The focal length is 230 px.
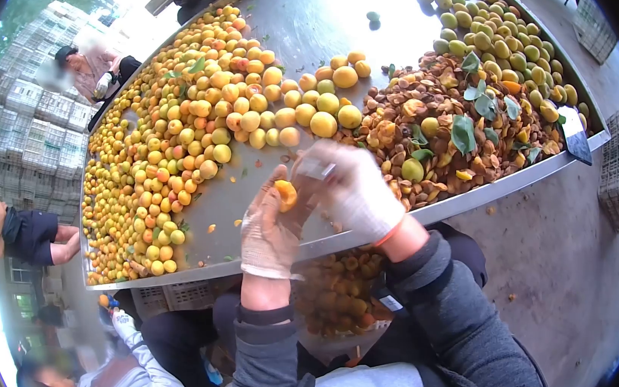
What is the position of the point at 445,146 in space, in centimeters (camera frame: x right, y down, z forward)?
(22.1, -7.9, 32.9)

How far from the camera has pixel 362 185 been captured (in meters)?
0.222

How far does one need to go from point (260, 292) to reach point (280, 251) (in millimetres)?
59

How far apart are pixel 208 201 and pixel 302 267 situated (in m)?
0.342

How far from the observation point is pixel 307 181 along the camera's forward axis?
0.772 ft

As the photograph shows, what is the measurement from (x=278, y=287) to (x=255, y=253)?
55mm

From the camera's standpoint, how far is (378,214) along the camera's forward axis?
222mm

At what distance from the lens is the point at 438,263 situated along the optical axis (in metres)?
0.218

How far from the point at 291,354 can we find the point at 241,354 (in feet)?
0.229

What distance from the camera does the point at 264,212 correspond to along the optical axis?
0.885 feet

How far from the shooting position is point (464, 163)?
0.308 m

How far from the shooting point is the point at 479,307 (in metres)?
0.192

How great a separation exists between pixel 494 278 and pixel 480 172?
2.077 feet

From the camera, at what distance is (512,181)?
0.312 meters

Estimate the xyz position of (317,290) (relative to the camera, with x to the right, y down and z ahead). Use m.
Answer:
(0.023, 0.276, 0.623)

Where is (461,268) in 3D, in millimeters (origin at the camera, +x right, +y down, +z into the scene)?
(190, 90, 233)

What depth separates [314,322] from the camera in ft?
1.979
